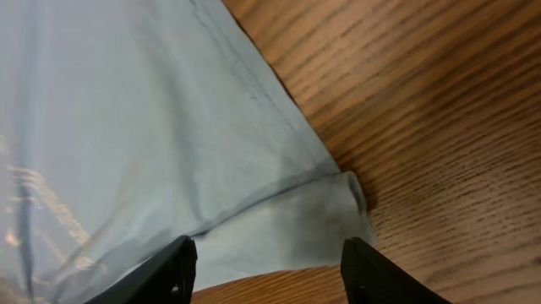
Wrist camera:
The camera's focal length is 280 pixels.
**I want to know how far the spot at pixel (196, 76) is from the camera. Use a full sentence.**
From the lens, the spot at pixel (196, 76) is about 15.5 centimetres away.

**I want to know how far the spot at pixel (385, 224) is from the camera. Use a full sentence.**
From the lens, the spot at pixel (385, 224) is about 14.1 centimetres away.

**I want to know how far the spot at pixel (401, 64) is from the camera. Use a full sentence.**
From the lens, the spot at pixel (401, 64) is about 11.5 centimetres away.

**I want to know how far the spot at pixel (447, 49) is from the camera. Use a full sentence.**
From the lens, the spot at pixel (447, 49) is about 10.8 centimetres away.

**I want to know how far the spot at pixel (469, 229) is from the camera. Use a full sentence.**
From the lens, the spot at pixel (469, 229) is about 12.6 centimetres away.

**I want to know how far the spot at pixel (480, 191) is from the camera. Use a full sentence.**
From the lens, the spot at pixel (480, 191) is about 12.0 centimetres away.

